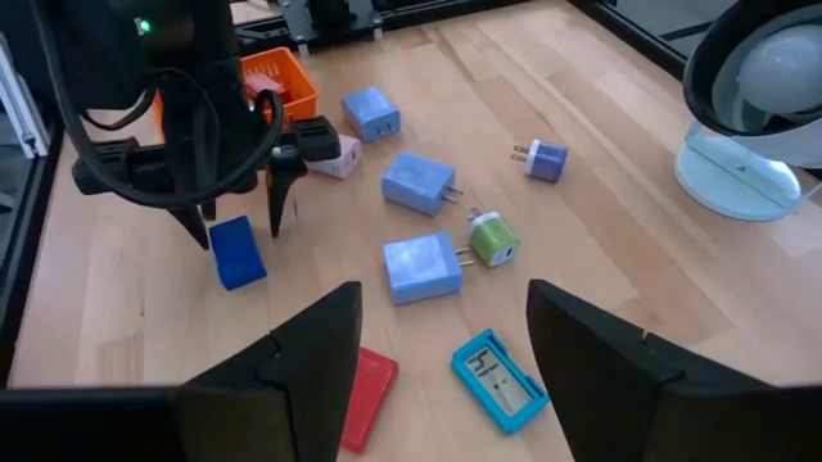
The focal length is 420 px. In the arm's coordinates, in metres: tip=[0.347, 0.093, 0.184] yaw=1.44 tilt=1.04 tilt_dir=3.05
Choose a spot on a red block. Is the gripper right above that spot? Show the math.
Red block: pixel (378, 370)
Where the gripper would land: (444, 454)
Gap right in the image ~ -0.043 m
Gap up in the image ~ 0.049 m
Image right, in the arm's axes = (cos(yaw), sin(yaw)) = (cos(1.44), sin(1.44)) = (0.130, 0.991)
Image up, in the arm's axes = (-sin(yaw), cos(yaw)) = (-0.991, 0.130)
Move = gap right * image right + gap up * image up = -0.043 * (0.130, 0.991) + 0.049 * (-0.991, 0.130) = (-0.054, -0.036) m
Goal = tip + move = (0.347, 0.093) + (-0.054, -0.036) = (0.293, 0.057) m
Distance to move = sqrt((-0.054)**2 + (-0.036)**2) = 0.065 m
Lined up (within 0.02 m)? 0.065 >= 0.02, so no
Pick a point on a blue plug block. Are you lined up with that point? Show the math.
Blue plug block: pixel (240, 268)
Where the gripper would land: (444, 454)
Gap right in the image ~ -0.159 m
Gap up in the image ~ 0.132 m
Image right, in the arm's axes = (cos(yaw), sin(yaw)) = (cos(1.44), sin(1.44)) = (0.130, 0.991)
Image up, in the arm's axes = (-sin(yaw), cos(yaw)) = (-0.991, 0.130)
Move = gap right * image right + gap up * image up = -0.159 * (0.130, 0.991) + 0.132 * (-0.991, 0.130) = (-0.151, -0.140) m
Goal = tip + move = (0.347, 0.093) + (-0.151, -0.140) = (0.196, -0.047) m
Distance to move = sqrt((-0.151)**2 + (-0.140)**2) = 0.206 m
Lined up (within 0.02 m)? 0.206 >= 0.02, so no
